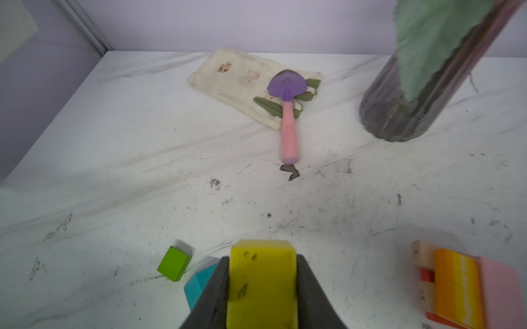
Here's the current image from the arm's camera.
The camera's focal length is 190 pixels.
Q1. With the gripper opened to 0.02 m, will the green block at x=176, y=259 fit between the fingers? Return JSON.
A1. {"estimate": false}

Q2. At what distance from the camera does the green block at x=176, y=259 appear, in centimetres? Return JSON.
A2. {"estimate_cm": 23.9}

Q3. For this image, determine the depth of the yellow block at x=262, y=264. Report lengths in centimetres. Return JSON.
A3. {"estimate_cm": 8.0}

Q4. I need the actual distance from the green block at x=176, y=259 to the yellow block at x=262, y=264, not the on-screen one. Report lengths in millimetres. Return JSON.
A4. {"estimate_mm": 208}

